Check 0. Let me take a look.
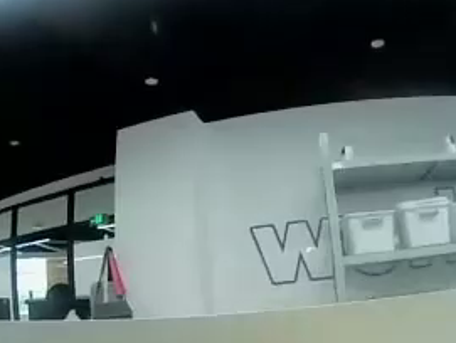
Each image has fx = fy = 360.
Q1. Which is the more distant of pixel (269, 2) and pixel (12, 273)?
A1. pixel (12, 273)

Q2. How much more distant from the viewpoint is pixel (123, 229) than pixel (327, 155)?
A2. 0.76 metres

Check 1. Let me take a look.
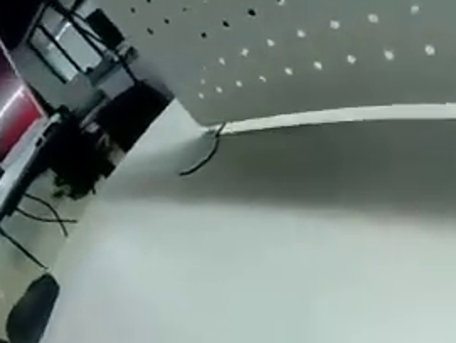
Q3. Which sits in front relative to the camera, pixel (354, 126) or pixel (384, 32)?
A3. pixel (384, 32)

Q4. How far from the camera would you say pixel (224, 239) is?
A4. 0.24 metres

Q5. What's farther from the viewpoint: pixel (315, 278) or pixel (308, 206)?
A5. pixel (308, 206)

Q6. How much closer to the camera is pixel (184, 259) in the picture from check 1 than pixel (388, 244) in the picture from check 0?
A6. 1.61 metres

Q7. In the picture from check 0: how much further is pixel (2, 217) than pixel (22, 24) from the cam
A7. 2.35 metres

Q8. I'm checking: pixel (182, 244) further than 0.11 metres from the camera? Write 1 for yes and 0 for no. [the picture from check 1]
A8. 1

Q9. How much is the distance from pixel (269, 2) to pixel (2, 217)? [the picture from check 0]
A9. 4.38 metres

